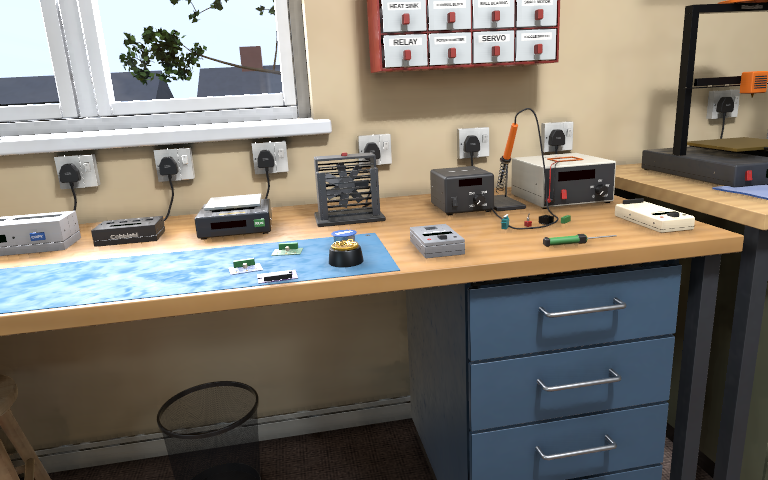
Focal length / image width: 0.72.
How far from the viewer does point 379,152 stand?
1594 millimetres

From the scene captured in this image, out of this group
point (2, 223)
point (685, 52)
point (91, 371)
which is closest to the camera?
point (2, 223)

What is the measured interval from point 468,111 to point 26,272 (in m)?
1.196

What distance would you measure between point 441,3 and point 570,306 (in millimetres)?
820

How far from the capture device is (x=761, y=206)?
1.165 metres

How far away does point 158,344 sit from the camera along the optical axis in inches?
65.75

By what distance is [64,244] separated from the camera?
4.170 ft

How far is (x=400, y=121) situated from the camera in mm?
1629

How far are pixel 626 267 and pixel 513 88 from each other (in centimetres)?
66.0

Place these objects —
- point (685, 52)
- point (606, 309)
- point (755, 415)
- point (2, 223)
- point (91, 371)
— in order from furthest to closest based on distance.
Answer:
point (91, 371) > point (685, 52) > point (755, 415) > point (2, 223) > point (606, 309)

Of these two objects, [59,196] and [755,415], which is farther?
[59,196]

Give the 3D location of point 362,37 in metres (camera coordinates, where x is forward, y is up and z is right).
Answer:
(1.551, 0.564, -0.060)

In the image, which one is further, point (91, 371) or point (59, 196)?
point (91, 371)

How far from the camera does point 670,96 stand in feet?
5.781

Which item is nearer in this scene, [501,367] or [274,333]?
[501,367]

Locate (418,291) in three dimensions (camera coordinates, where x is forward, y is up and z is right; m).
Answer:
(1.492, -0.138, 0.092)

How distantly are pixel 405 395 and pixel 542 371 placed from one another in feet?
2.671

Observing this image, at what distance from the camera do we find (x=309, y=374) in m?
1.784

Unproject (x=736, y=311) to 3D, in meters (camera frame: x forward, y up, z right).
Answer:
(1.229, -0.158, 0.778)

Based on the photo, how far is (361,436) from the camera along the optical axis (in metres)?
1.794

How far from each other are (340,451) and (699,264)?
114.6 centimetres

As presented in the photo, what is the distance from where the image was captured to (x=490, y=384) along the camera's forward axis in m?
1.120

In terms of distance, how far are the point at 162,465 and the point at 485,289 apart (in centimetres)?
123.6
